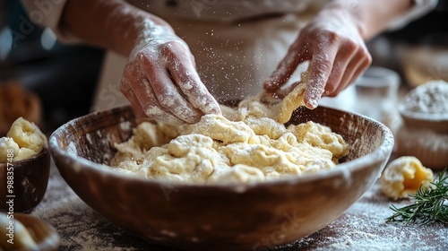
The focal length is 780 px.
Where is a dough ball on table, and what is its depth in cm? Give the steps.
Position in the image: (405, 177)
Edge pixels: (381, 186), (430, 169)
Apparent size = √((430 - 381)² + (186 - 169)²) = 52 px
True size ≈ 6.5 cm
Distance from the camera = focal length × true size / apparent size = 780 × 6.5 / 52 = 97.5 cm
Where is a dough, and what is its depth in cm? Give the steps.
Position in the image: (229, 149)
Edge pixels: (115, 156), (348, 145)
Apparent size = √((348 - 115)² + (156 - 145)²) = 233 px
True size ≈ 25.7 cm
Distance from the camera = focal length × true size / apparent size = 780 × 25.7 / 233 = 86.0 cm
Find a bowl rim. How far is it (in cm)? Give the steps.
Position in the image: (228, 186)
Edge pixels: (51, 154), (387, 160)
Apparent size = √((387 - 51)² + (160 - 154)²) = 336 px
True size ≈ 33.7 cm
Distance from the camera = focal length × true size / apparent size = 780 × 33.7 / 336 = 78.2 cm
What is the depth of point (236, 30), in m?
1.17
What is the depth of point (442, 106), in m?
1.12
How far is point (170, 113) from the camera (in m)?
0.90
